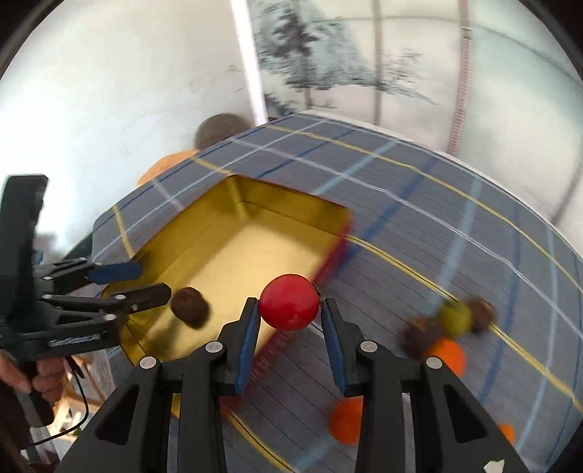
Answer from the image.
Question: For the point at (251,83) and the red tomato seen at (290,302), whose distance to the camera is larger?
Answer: The point at (251,83).

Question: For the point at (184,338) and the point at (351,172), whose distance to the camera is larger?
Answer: The point at (351,172).

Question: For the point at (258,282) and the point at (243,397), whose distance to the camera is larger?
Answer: The point at (258,282).

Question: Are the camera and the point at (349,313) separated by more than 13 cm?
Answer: Yep.

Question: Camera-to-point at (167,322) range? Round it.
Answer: 20 cm.

